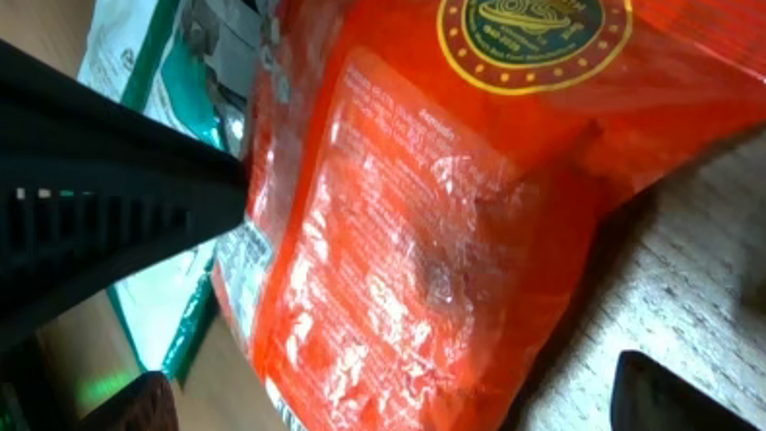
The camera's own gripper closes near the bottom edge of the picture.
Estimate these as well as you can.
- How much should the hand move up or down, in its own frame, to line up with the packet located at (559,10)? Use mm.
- up 56 millimeters
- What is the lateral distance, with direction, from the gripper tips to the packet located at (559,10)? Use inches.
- 1 inch to the right
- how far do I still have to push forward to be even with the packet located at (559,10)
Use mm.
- 25 millimeters
